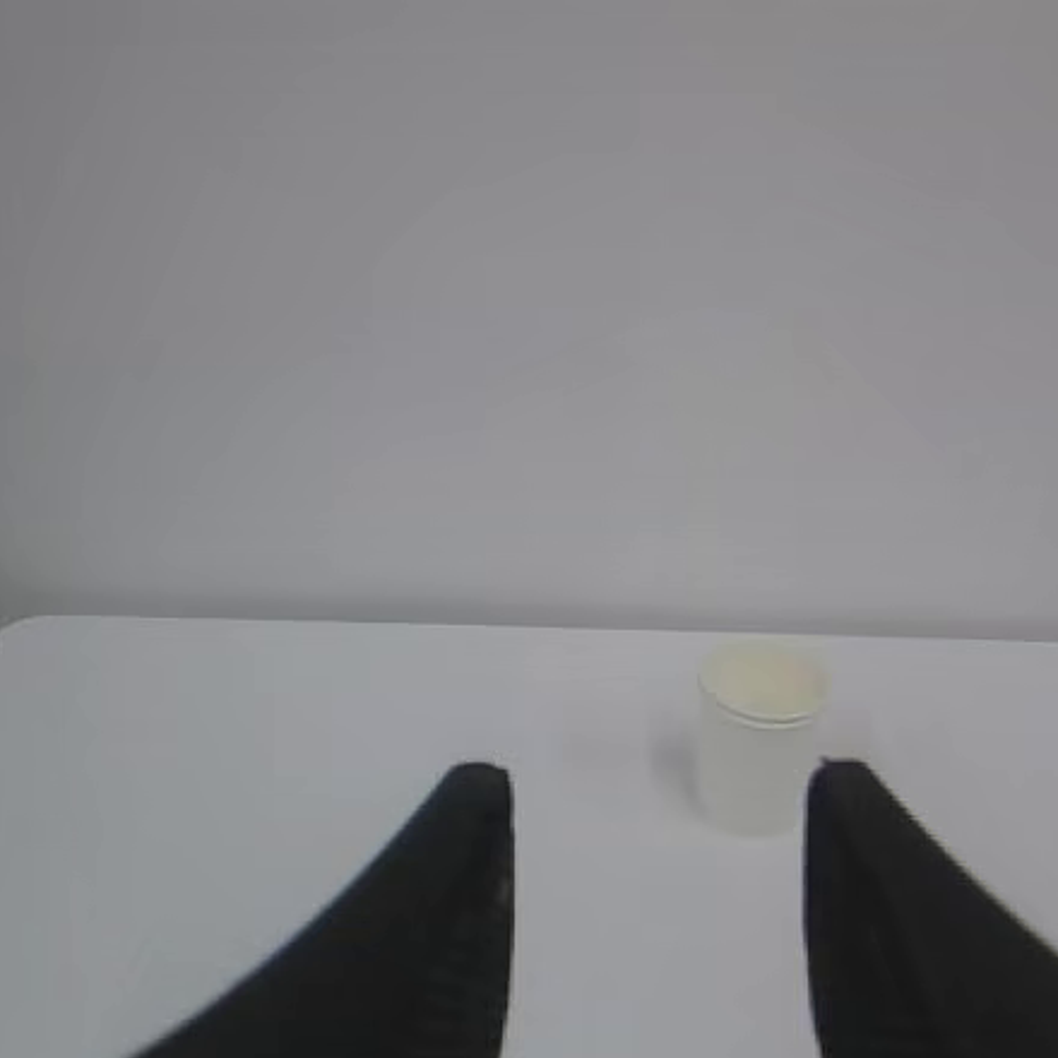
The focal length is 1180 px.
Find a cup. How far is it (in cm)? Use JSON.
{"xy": [761, 686], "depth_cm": 62.5}
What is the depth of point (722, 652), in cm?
62.2
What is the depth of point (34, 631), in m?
0.713
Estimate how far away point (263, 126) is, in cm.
62.3
